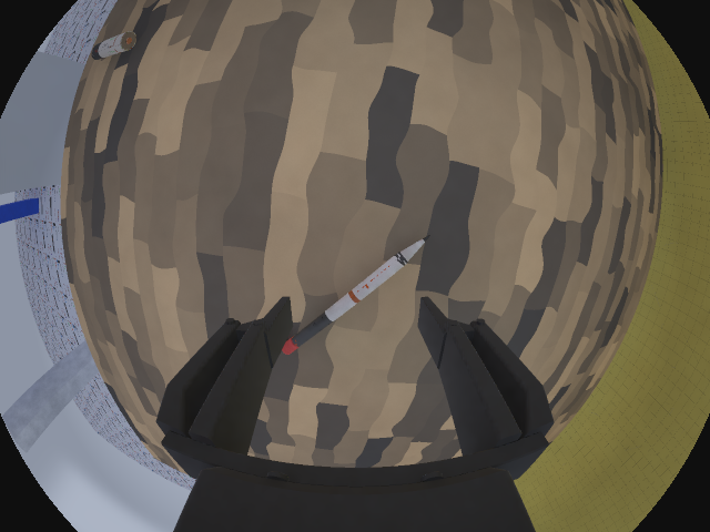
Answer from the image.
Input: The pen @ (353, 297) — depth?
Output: 14.8 centimetres
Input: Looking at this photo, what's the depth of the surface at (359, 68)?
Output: 11.4 centimetres
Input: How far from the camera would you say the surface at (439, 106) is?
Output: 12.2 centimetres
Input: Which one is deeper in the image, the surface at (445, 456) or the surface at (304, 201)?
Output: The surface at (445, 456)
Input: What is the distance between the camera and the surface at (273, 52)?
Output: 10.7 centimetres
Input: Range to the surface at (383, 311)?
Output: 16.1 centimetres
